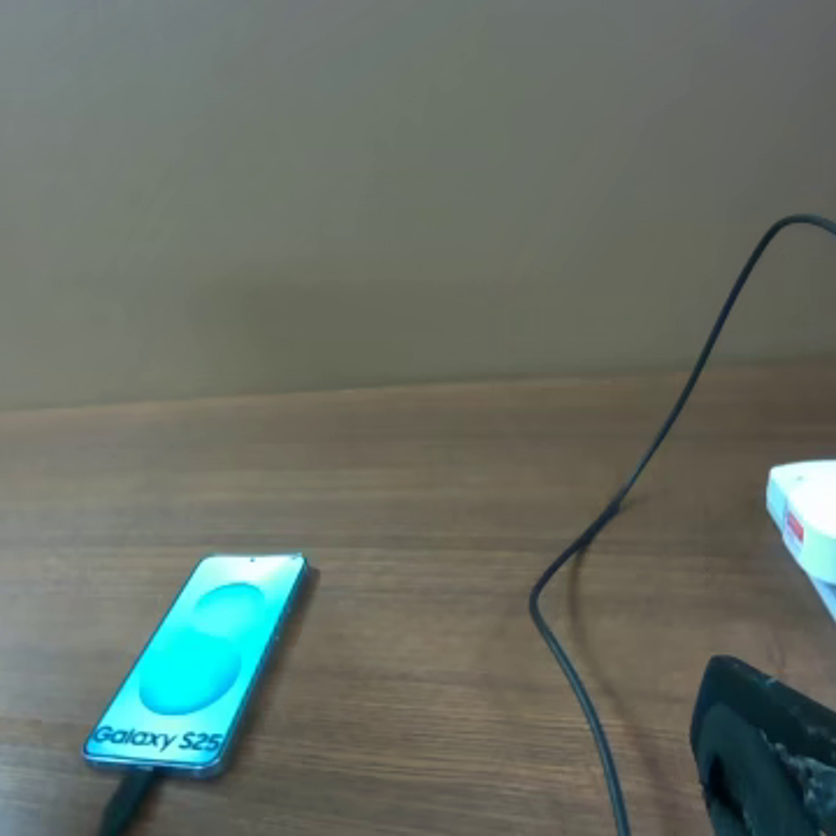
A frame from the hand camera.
What would it take, sideways and vertically, for the arm to point at the phone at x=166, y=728, in m? Digits only. Positive means right and up.
[-0.075, -0.193]

How far should the end effector advance along its axis to be level with the phone, in m? Digits only.
0.173

